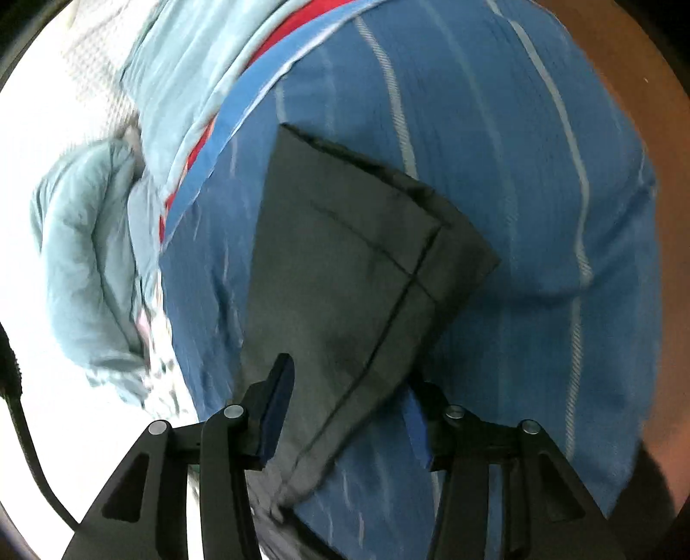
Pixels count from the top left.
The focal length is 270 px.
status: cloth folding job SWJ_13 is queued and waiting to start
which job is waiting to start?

The job waiting to start is SWJ_13.

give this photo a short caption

A dark piece of cloth lies on blue striped fabric in front of a black gripper.

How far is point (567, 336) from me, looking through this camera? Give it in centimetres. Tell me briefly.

It's about 8.8 cm away.

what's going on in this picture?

A black two-fingered gripper is over a dark piece of fabric on a blue striped cloth, with some pale blue cloth off to the side.

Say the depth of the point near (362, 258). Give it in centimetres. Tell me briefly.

Maybe 11.5 cm.

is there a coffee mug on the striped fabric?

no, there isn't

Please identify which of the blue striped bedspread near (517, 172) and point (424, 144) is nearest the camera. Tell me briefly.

The blue striped bedspread near (517, 172) is nearer the lens.

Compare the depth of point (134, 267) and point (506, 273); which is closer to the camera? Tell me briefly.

Point (506, 273) is nearer the lens.

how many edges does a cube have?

12 edges

